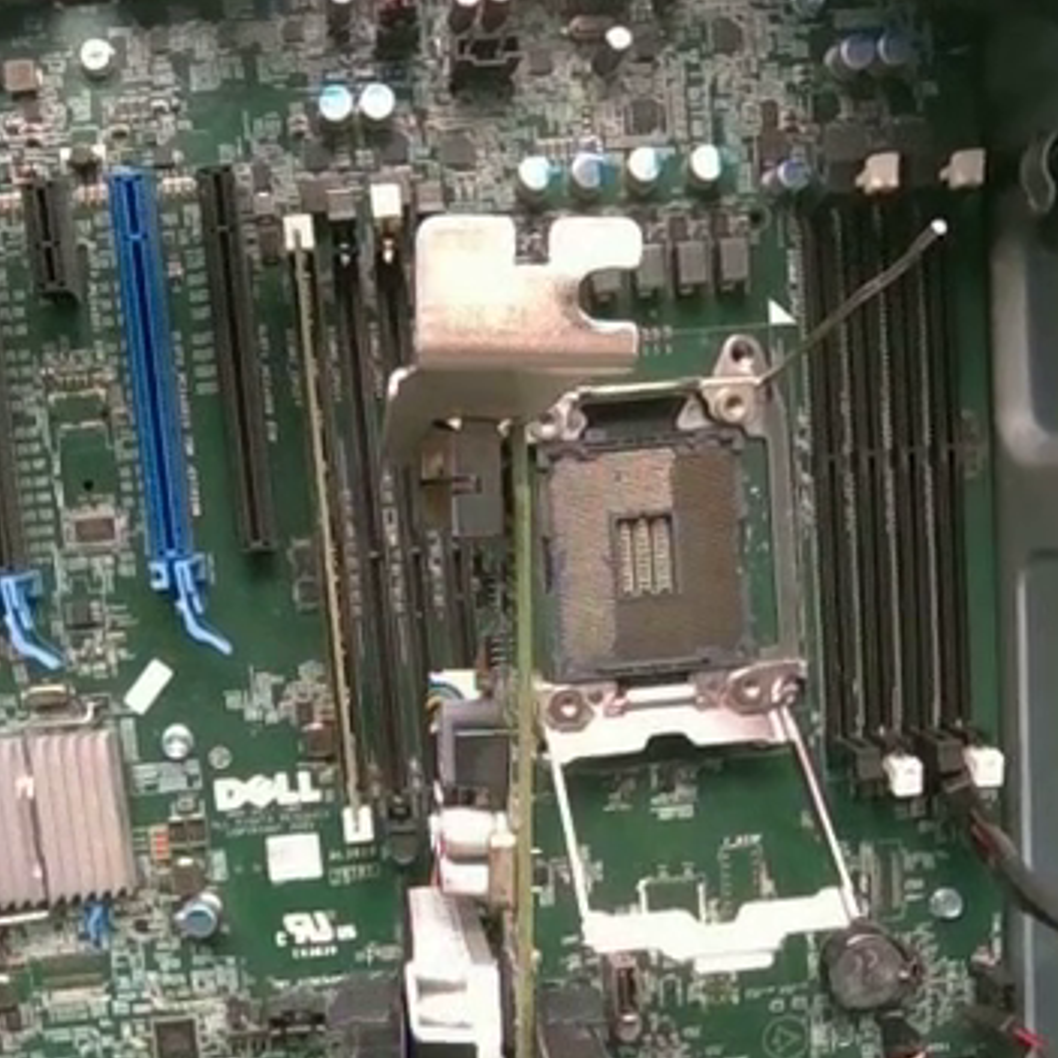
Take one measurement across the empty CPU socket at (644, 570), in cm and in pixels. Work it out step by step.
True size ≈ 5.7 cm
Endpoints: (635, 443), (652, 674)
Size in pixels = sqrt((652 - 635)^2 + (674 - 443)^2) = 232 px
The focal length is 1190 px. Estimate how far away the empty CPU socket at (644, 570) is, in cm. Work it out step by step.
Depth = focal length * true size / size in pixels = 1190 * 5.7 / 232 = 29.2 cm
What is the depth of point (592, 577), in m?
0.295
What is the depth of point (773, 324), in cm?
29.1
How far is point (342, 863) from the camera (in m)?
0.303
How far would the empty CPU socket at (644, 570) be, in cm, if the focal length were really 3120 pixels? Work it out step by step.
Depth = focal length * true size / size in pixels = 3120 * 5.7 / 232 = 76.7 cm
